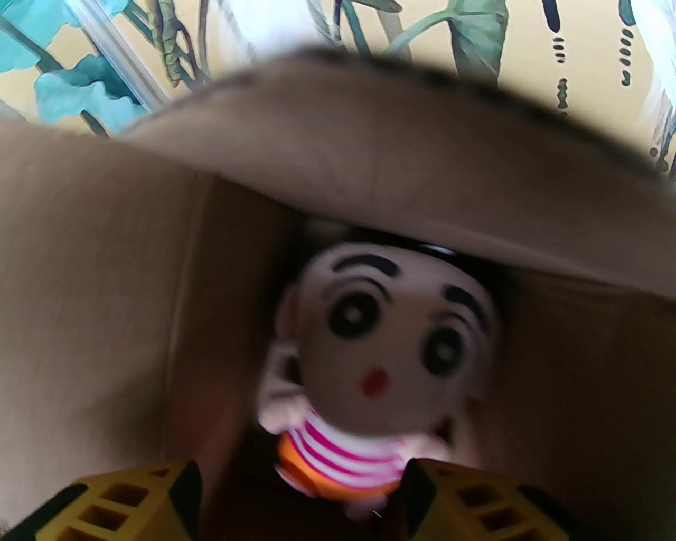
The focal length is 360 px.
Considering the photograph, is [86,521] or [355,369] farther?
[355,369]

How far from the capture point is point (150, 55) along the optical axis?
0.456 meters

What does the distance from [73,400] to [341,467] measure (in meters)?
0.147

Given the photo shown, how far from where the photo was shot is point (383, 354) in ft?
0.450

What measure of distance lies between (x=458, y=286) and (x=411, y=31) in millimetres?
309

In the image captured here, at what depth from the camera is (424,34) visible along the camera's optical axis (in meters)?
0.293

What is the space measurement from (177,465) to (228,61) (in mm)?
506

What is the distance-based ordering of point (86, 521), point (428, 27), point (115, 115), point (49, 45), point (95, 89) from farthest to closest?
point (115, 115), point (95, 89), point (49, 45), point (428, 27), point (86, 521)

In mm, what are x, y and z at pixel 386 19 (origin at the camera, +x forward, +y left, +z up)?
(295, -88, 272)

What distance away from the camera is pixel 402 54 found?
32.8 cm

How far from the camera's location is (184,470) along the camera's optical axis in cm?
7.9

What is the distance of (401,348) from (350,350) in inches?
0.80

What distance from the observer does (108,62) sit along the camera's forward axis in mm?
443

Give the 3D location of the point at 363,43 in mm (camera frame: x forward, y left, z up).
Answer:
(336, -68, 264)

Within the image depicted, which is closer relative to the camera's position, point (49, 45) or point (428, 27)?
point (428, 27)

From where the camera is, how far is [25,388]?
69 mm

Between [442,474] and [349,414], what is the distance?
0.067 metres

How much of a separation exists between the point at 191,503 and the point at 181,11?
1.744 feet

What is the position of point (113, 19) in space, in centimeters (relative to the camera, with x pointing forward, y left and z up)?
(38.9, 31.2, 41.8)

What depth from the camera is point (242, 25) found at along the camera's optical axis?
36.5 centimetres

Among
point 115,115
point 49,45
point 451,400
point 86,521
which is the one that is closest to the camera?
point 86,521

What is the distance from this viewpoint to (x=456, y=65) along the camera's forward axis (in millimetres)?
309

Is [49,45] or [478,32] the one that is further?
[49,45]
